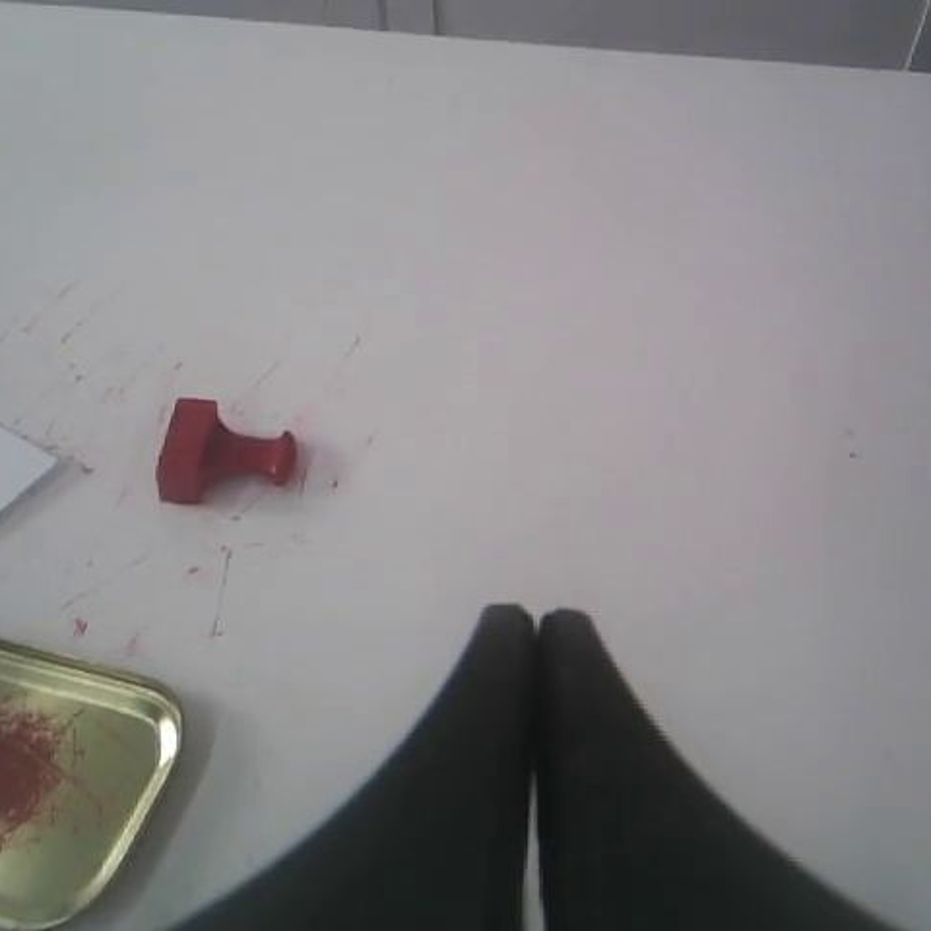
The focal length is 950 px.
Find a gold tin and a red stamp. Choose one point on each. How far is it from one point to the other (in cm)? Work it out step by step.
Gold tin: at (16, 767), depth: about 32.9 cm
Red stamp: at (220, 454), depth: about 40.3 cm
Offset in the image plane: about 11.3 cm
Depth offset = 40.3 - 32.9 = 7.4 cm
Straight-line distance = sqrt(offset in the image plane^2 + depth offset^2) = sqrt(11.3^2 + 7.4^2) = 13.5 cm
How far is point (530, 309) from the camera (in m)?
0.47
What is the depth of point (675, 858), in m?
0.07
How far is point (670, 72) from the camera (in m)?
0.60
